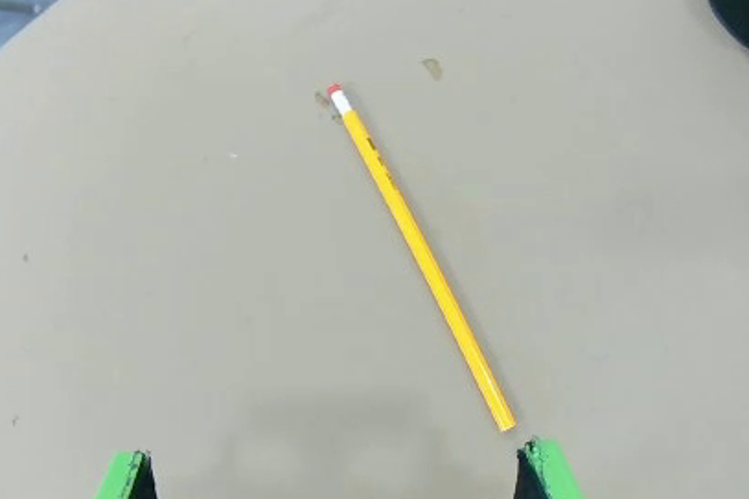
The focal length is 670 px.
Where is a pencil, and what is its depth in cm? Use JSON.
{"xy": [424, 260], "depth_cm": 30.4}
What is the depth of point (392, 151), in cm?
32.0
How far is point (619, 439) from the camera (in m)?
0.278
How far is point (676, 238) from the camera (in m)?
0.283
